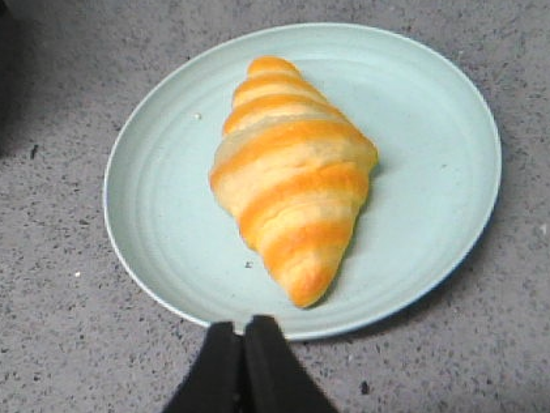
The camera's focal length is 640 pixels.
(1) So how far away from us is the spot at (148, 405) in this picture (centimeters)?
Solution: 28.7 cm
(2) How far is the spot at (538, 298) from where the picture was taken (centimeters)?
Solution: 28.7 cm
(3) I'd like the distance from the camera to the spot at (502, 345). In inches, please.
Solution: 10.9 in
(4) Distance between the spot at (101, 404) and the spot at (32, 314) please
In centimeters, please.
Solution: 6.7 cm
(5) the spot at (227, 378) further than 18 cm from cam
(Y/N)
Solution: N
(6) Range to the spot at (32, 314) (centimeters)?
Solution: 32.5 cm
